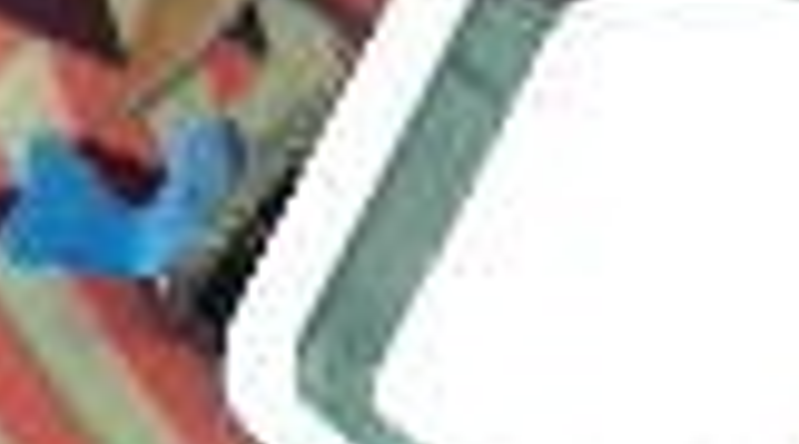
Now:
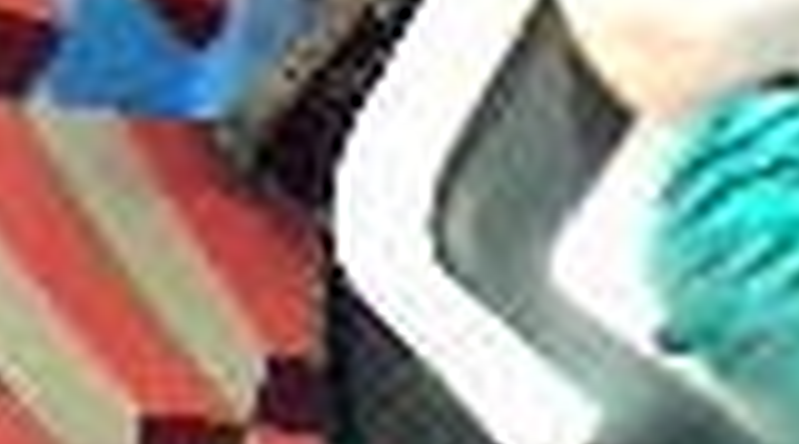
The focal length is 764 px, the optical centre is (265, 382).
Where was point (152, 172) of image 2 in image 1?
[101, 326]
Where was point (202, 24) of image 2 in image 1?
[140, 188]
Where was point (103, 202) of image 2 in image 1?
[56, 353]
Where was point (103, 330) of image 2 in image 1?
out of view
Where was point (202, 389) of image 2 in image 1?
out of view
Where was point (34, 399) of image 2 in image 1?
out of view
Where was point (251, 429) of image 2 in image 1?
out of view
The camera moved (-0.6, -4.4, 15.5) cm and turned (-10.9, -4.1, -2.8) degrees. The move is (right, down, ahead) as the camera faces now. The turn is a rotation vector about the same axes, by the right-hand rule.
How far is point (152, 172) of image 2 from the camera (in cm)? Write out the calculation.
Same point in image 1: (101, 326)
Lens distortion: small
Corrected for the turn = (101, 326) rotated by (10.9, 4.1, 2.8) degrees = (160, 171)
Disparity in x = 160 - 152 = 8 px, too small to triangulate
Depth by eye ≈ 209.8 cm
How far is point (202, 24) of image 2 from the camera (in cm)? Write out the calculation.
Same point in image 1: (140, 188)
Lens distortion: too large to triangulate
Depth by eye ≈ 214.4 cm
